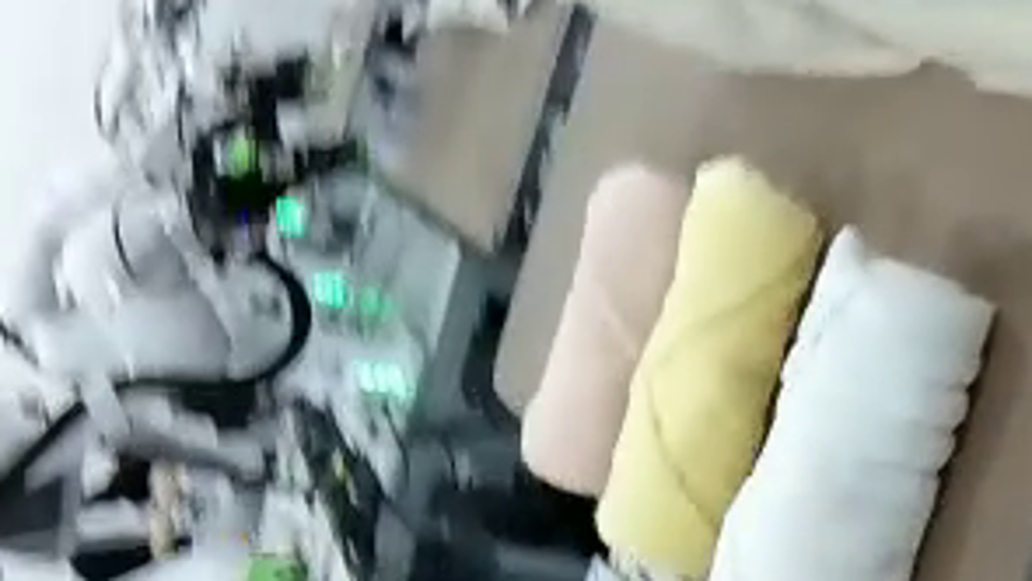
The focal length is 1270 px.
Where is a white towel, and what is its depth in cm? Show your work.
Location: (858, 460)
Edges: (762, 456), (929, 516)
Span in pixels = √((929 − 762)² + (516 − 456)²) = 177 px
Real span ≈ 7.8 cm
Distance from the camera = focal length × real span ÷ span in pixels = 1270 × 7.8 ÷ 177 = 56.0 cm
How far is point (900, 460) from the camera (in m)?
0.53
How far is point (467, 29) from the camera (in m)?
2.54
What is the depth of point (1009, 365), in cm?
54.7
